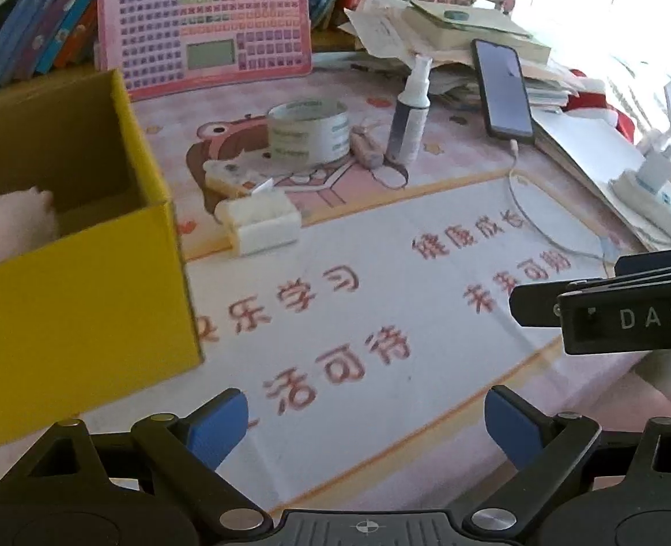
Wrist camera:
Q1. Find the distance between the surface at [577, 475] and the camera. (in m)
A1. Looking through the camera, the surface at [577, 475] is about 0.069 m away.

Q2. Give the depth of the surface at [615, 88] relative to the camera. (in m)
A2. The surface at [615, 88] is at a depth of 1.141 m.

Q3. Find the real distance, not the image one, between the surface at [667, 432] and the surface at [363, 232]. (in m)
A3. A string stretched from the surface at [667, 432] to the surface at [363, 232] would measure 0.298 m.

